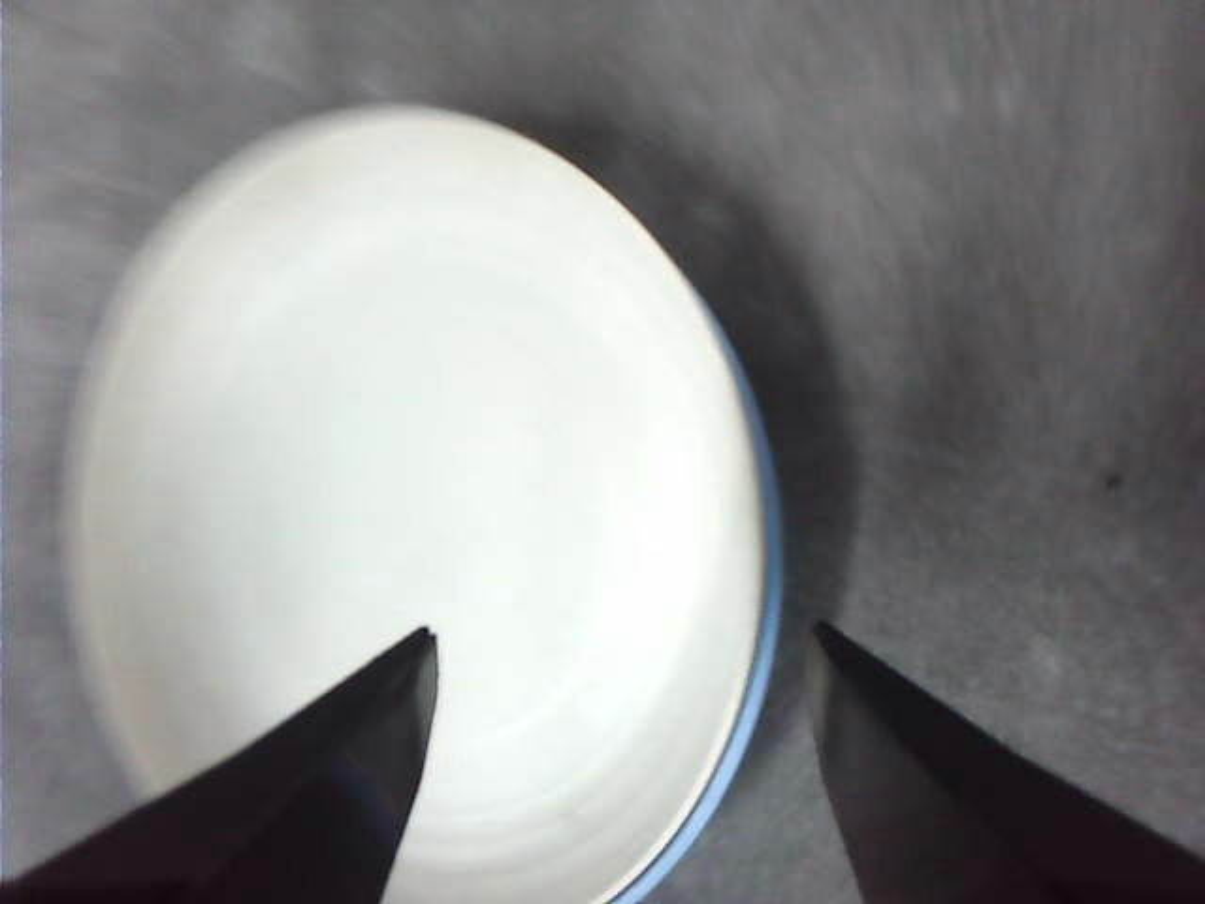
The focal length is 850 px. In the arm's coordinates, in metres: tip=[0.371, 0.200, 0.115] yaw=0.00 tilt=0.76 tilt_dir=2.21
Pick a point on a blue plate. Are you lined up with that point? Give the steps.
Blue plate: pixel (763, 567)
Going straight down, the gripper lands at: (751, 650)
Gap right in the picture ≈ 0.004 m
Gap up in the picture ≈ 0.016 m
Picture right, in the arm's axes = (cos(yaw), sin(yaw)) = (cos(0.00), sin(0.00)) = (1.000, 0.000)
Picture up, in the arm's axes = (-sin(yaw), cos(yaw)) = (0.000, 1.000)
Move = gap right × picture right + gap up × picture up = 0.004 × (1.000, 0.000) + 0.016 × (0.000, 1.000) = (0.004, 0.016) m
Target = tip + move = (0.371, 0.200) + (0.004, 0.016) = (0.375, 0.216) m
Distance to move = √(0.004² + 0.016²) = 0.016 m
Lined up (within 0.02 m)? 0.016 < 0.02, so yes
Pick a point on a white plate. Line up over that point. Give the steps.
White plate: pixel (398, 490)
Going straight down, the gripper lands at: (751, 650)
Gap right in the picture ≈ -0.106 m
Gap up in the picture ≈ 0.041 m
Picture right, in the arm's axes = (cos(yaw), sin(yaw)) = (cos(0.00), sin(0.00)) = (1.000, 0.000)
Picture up, in the arm's axes = (-sin(yaw), cos(yaw)) = (0.000, 1.000)
Move = gap right × picture right + gap up × picture up = -0.106 × (1.000, 0.000) + 0.041 × (0.000, 1.000) = (-0.106, 0.041) m
Target = tip + move = (0.371, 0.200) + (-0.106, 0.041) = (0.265, 0.241) m
Distance to move = √((-0.106)² + 0.041²) = 0.114 m
Lined up before moving (within 0.02 m)? 0.114 ≥ 0.02, so no
